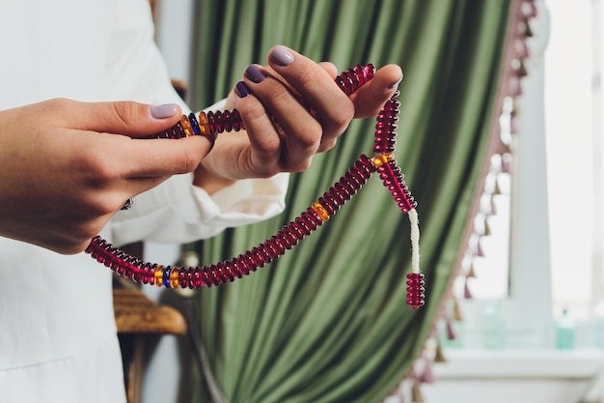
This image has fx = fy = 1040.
<question>Tell me how wide the white tassel at (415, 240) is. Tell me briefly.</question>
<answer>The white tassel at (415, 240): about 0.4 cm.</answer>
<question>What's the real length of the white tassel at (415, 240), longest dimension? Tell me briefly.</question>
<answer>3.4 cm or so.</answer>
